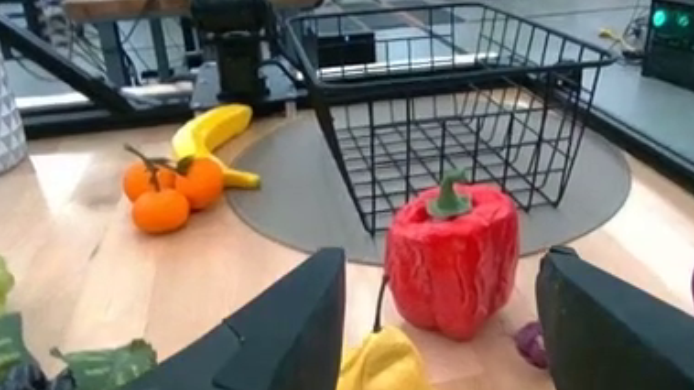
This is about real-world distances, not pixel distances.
> How far is the point at (x=585, y=379) from the point at (x=6, y=202)? No need to be exact. Don't use digits.
Five hundred ninety-nine millimetres.
> How far is the point at (x=689, y=129) from the point at (x=44, y=220)? No need to be exact. Don't use digits.
Three thousand three hundred nineteen millimetres.
> How far is the point at (x=683, y=184) from the point at (x=180, y=119)? No need to be exact. Don't use digits.
Five hundred fifty-eight millimetres.
